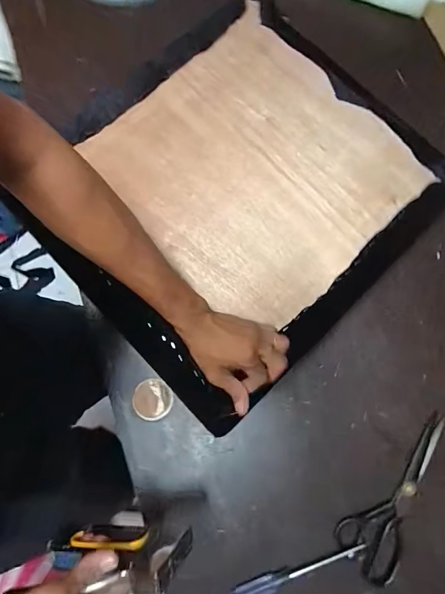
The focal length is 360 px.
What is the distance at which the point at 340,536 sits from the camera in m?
0.505

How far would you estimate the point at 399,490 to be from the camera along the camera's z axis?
1.693 feet

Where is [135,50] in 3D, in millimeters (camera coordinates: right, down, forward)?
(-162, -464, 681)

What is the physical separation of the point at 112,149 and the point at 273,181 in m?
0.261

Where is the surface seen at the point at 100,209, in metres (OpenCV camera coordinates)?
(-0.119, -0.086, 0.360)

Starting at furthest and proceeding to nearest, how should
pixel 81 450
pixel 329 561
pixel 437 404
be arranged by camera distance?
pixel 81 450
pixel 437 404
pixel 329 561

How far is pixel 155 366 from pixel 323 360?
0.839ft

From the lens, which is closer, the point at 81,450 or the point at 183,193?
the point at 183,193

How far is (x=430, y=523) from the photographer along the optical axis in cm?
51.2

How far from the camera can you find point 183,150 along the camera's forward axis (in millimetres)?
580

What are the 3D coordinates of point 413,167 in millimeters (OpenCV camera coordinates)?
(309, -210, 560)

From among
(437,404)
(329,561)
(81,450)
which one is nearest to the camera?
(329,561)

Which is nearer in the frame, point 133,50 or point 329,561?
point 329,561

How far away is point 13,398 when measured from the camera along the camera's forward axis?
653 millimetres

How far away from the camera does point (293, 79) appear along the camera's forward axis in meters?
0.597

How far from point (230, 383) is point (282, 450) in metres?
0.168

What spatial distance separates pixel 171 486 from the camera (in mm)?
538

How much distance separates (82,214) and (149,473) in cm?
38.9

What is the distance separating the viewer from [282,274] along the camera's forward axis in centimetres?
53.8

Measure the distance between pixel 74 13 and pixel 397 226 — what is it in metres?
0.722

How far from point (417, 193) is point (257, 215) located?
10.38 inches

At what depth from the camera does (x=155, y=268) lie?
1.325 feet

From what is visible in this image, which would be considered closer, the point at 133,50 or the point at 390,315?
the point at 390,315
